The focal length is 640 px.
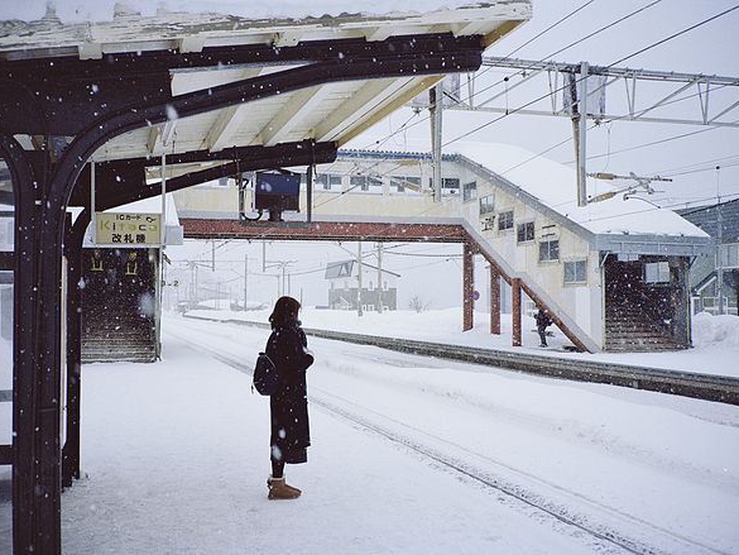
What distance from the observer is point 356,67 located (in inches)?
169

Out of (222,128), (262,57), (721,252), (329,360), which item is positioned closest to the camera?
(262,57)

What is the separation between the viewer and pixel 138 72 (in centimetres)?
393

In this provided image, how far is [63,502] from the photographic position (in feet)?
18.5

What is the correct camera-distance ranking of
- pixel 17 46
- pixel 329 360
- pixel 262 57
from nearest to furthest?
pixel 17 46, pixel 262 57, pixel 329 360

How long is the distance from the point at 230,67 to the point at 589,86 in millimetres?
17322

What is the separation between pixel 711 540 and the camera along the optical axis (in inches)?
192

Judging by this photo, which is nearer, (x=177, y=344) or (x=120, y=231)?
(x=120, y=231)

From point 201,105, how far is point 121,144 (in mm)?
2247

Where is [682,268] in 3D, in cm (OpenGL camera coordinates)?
(1240, 35, -2552)

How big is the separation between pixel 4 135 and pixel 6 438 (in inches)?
204

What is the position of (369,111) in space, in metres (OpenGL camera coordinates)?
(0.00, 1.52, -5.87)

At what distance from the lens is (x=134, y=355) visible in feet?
60.9

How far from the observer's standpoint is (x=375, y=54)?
4.33 meters

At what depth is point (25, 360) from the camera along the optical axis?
3639 mm

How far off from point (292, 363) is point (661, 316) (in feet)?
75.1

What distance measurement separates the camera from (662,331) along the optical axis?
24.9 meters

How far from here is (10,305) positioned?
38.6 feet

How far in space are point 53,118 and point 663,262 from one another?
2460 cm

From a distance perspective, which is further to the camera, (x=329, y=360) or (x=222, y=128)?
(x=329, y=360)

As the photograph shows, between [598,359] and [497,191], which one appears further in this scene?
[497,191]

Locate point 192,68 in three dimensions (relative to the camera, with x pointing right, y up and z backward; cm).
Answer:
(-113, 133, -407)

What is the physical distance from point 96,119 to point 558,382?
41.4ft
